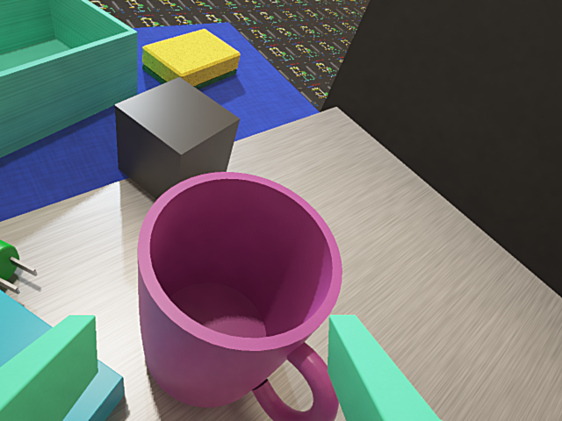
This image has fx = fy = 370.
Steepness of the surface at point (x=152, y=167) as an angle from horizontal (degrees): 90°
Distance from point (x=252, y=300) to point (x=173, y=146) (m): 0.11 metres
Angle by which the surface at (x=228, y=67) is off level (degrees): 88°
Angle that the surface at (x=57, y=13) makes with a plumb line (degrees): 0°
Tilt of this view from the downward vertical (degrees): 43°
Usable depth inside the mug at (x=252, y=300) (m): 0.10 metres
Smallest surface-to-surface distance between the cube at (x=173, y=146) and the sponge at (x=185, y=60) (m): 0.06 metres
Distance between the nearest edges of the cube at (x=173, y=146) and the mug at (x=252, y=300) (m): 0.05 metres
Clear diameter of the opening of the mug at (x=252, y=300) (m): 0.07 metres
